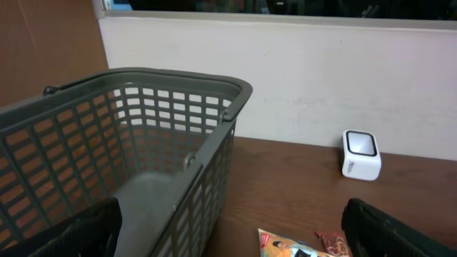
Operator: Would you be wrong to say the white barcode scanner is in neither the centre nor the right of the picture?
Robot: yes
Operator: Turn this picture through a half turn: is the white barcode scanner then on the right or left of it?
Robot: left
